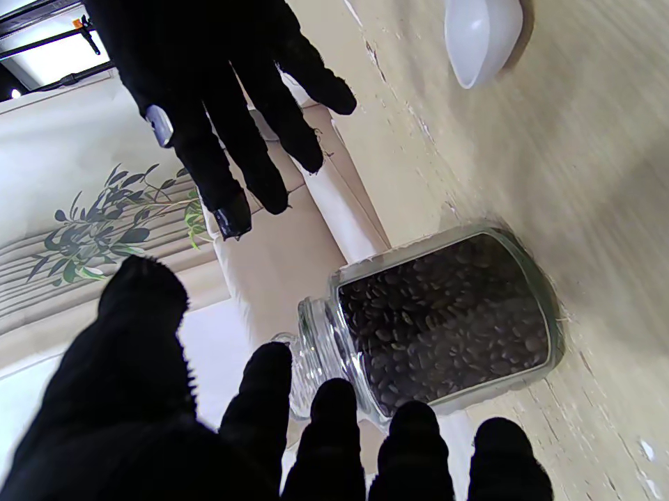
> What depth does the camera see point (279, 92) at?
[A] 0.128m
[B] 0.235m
B
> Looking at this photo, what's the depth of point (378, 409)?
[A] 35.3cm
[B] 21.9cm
B
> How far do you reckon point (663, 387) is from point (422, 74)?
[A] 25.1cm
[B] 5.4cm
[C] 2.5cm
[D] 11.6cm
A
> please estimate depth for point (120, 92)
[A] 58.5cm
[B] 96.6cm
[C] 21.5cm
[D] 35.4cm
B
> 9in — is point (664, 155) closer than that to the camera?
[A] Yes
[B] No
A
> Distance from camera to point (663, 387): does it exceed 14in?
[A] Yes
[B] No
B
